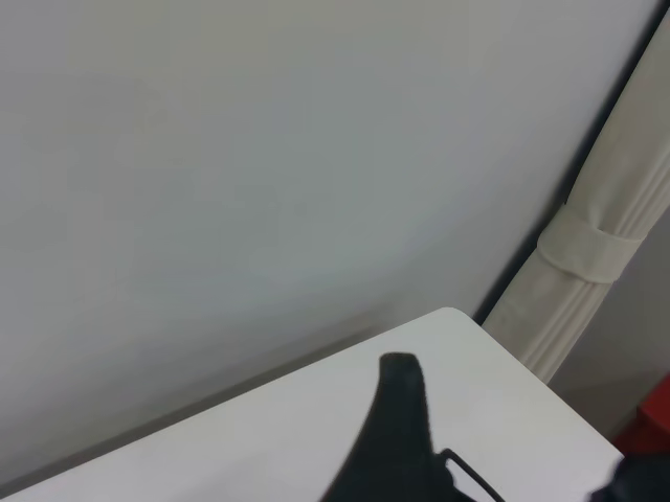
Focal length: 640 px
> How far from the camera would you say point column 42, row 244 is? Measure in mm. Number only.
443
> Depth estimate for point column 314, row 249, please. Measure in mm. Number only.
686
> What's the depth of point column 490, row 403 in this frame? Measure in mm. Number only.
772
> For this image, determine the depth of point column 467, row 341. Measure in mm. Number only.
855
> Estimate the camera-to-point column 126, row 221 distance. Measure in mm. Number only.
479
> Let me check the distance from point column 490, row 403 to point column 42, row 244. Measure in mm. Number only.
537
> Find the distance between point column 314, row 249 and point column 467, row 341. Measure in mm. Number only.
286
